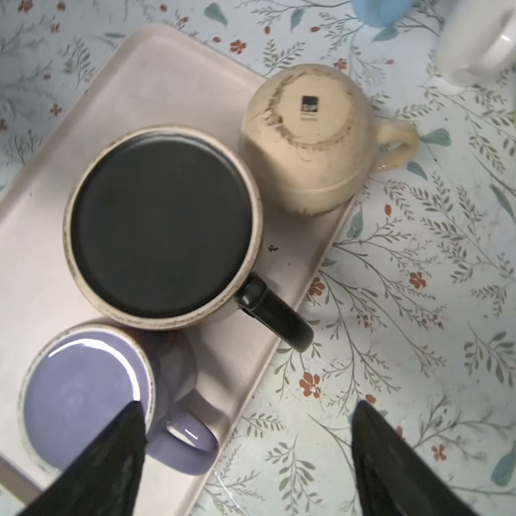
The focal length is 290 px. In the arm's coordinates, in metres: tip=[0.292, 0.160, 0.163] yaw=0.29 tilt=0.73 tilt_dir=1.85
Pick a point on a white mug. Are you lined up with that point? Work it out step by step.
White mug: pixel (492, 31)
Spot straight below the gripper: (251, 370)
Gap right in the image: about 0.185 m
Gap up in the image: about 0.237 m
Image right, in the arm's axes = (cos(yaw), sin(yaw)) = (cos(0.29), sin(0.29)) = (0.958, 0.286)
Image up, in the arm's axes = (-sin(yaw), cos(yaw)) = (-0.286, 0.958)
Move = gap right * image right + gap up * image up = 0.185 * (0.958, 0.286) + 0.237 * (-0.286, 0.958) = (0.109, 0.280) m
Goal = tip + move = (0.292, 0.160) + (0.109, 0.280) = (0.401, 0.440) m
Length of the move = sqrt(0.109^2 + 0.280^2) = 0.300 m
Lined up (within 0.02 m)? 0.300 >= 0.02, so no
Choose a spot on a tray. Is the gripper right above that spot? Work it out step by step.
Tray: pixel (4, 298)
Spot straight below the gripper: (251, 370)
Gap right in the image: about -0.211 m
Gap up in the image: about 0.052 m
Image right, in the arm's axes = (cos(yaw), sin(yaw)) = (cos(0.29), sin(0.29)) = (0.958, 0.286)
Image up, in the arm's axes = (-sin(yaw), cos(yaw)) = (-0.286, 0.958)
Move = gap right * image right + gap up * image up = -0.211 * (0.958, 0.286) + 0.052 * (-0.286, 0.958) = (-0.217, -0.011) m
Goal = tip + move = (0.292, 0.160) + (-0.217, -0.011) = (0.075, 0.149) m
Length of the move = sqrt((-0.217)^2 + (-0.011)^2) = 0.217 m
Lined up (within 0.02 m)? 0.217 >= 0.02, so no
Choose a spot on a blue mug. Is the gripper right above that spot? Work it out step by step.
Blue mug: pixel (99, 368)
Spot straight below the gripper: (251, 370)
Gap right in the image: about -0.081 m
Gap up in the image: about 0.009 m
Image right, in the arm's axes = (cos(yaw), sin(yaw)) = (cos(0.29), sin(0.29)) = (0.958, 0.286)
Image up, in the arm's axes = (-sin(yaw), cos(yaw)) = (-0.286, 0.958)
Move = gap right * image right + gap up * image up = -0.081 * (0.958, 0.286) + 0.009 * (-0.286, 0.958) = (-0.080, -0.015) m
Goal = tip + move = (0.292, 0.160) + (-0.080, -0.015) = (0.212, 0.145) m
Length of the move = sqrt((-0.080)^2 + (-0.015)^2) = 0.081 m
Lined up (within 0.02 m)? 0.081 >= 0.02, so no
